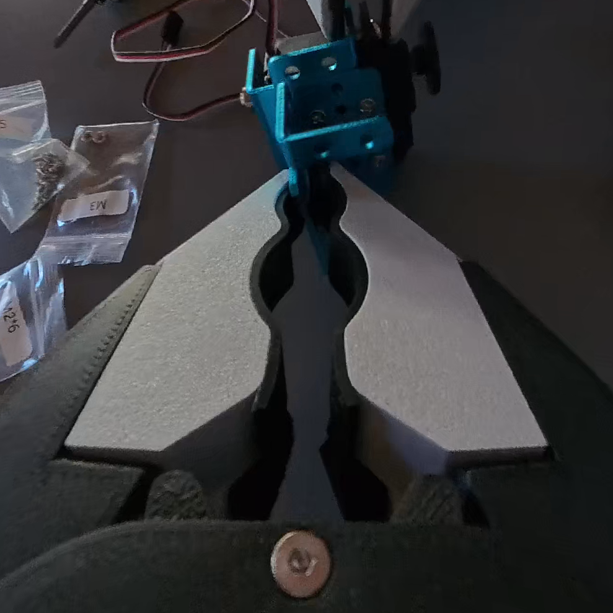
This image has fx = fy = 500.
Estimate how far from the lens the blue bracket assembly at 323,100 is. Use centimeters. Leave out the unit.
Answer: 12.4
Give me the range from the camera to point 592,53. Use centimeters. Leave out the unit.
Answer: 16.6
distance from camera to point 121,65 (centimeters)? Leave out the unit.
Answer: 21.0
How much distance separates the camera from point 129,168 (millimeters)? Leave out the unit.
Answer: 193
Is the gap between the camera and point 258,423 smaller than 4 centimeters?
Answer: No
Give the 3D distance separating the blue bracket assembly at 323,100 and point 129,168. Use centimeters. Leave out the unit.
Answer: 10.2
